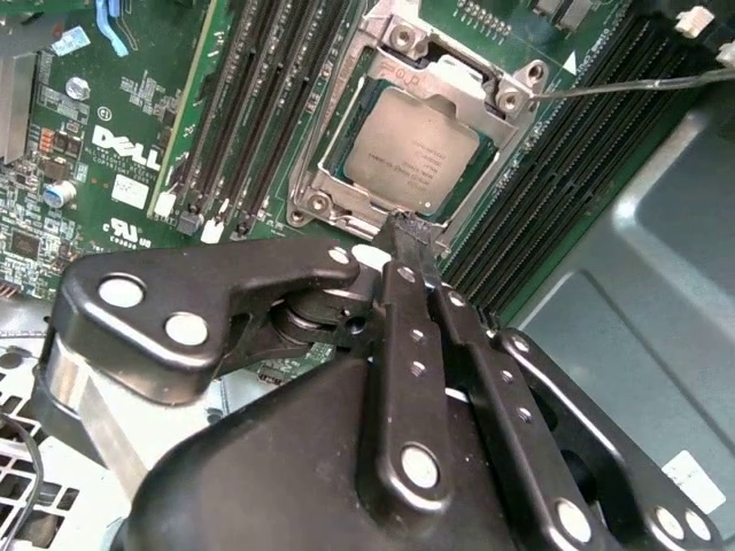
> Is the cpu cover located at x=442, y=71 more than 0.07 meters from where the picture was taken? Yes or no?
Yes
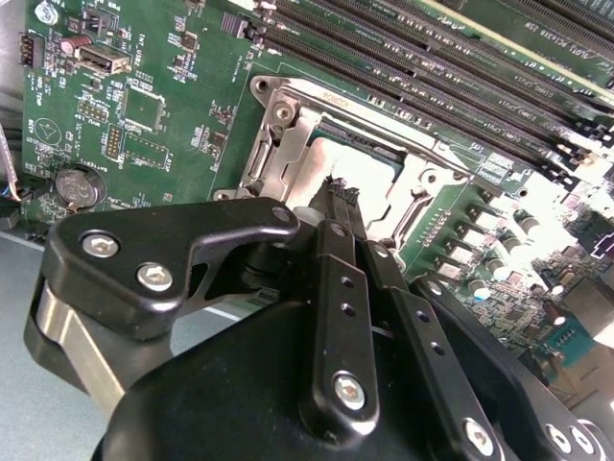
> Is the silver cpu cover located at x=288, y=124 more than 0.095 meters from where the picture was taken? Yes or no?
Yes
